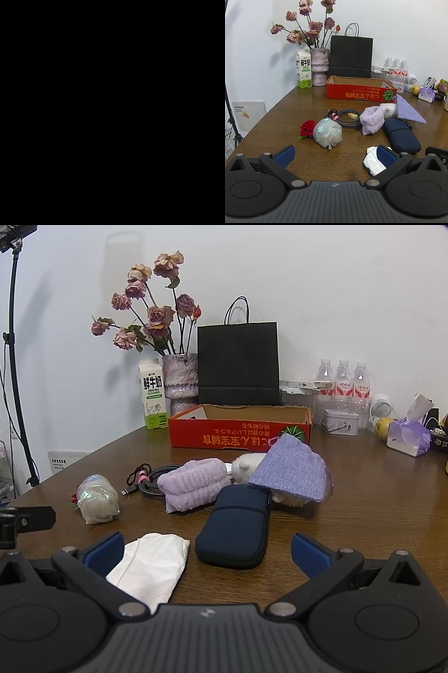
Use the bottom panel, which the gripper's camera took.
Which lies at a shorter distance from the camera: the surface at (22, 311) or the soft white cloth seen at (152, 564)? Answer: the soft white cloth seen at (152, 564)
How do the surface at (100, 546) and the navy pouch seen at (235, 530) compare, which is closer to the camera? Answer: the surface at (100, 546)
How far do you reckon the soft white cloth seen at (152, 564) is from the surface at (22, 311)? Answer: ~1614 mm
When you look at this picture and think about how far things are from the camera, which would you say is nearer, the surface at (324, 510) or the surface at (69, 276)? Answer: the surface at (324, 510)
Depth estimate for the surface at (199, 470), please. Answer: ~336 mm
Camera-to-surface at (414, 535) range? Answer: ~252 mm
